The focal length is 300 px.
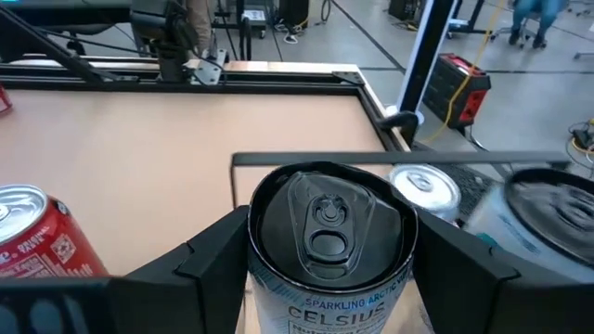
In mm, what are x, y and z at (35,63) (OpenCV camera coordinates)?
(-538, -214, 604)

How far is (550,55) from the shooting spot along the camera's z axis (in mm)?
3821

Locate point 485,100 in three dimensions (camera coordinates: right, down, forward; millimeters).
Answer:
(1658, -607, 2655)

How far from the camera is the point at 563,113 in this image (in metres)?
2.565

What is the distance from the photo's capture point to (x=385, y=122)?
19.94 inches

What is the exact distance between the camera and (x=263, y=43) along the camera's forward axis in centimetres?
341.1

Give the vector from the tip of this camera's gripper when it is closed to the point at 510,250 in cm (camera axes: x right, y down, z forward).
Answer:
(6.9, 1.2, 0.3)

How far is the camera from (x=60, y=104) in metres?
0.522

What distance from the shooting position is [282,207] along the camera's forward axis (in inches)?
3.85

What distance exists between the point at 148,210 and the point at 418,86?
214.3 centimetres

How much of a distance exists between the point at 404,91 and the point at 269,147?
77.37 inches

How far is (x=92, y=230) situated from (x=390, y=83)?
2.855 metres

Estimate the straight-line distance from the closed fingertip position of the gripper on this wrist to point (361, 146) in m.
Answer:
0.399

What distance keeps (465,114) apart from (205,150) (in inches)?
84.48

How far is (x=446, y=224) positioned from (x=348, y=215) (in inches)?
1.14

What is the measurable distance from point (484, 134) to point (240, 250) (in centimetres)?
252.6

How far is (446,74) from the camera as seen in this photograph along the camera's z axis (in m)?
2.141

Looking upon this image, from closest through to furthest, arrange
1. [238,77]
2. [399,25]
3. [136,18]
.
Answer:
[136,18]
[238,77]
[399,25]

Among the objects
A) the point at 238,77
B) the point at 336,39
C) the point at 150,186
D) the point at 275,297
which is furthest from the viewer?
the point at 336,39

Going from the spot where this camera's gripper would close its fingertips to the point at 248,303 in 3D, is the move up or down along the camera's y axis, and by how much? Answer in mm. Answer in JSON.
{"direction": "down", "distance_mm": 88}

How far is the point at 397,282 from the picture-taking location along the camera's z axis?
0.086 meters

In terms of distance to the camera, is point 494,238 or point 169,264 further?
point 494,238

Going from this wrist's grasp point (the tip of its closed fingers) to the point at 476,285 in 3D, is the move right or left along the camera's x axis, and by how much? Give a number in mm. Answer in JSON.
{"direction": "right", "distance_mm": 29}

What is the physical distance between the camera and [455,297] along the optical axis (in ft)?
0.244

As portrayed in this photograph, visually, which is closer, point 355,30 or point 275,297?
point 275,297

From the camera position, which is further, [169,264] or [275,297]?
[275,297]

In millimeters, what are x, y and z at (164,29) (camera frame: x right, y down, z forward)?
(-229, -236, 504)
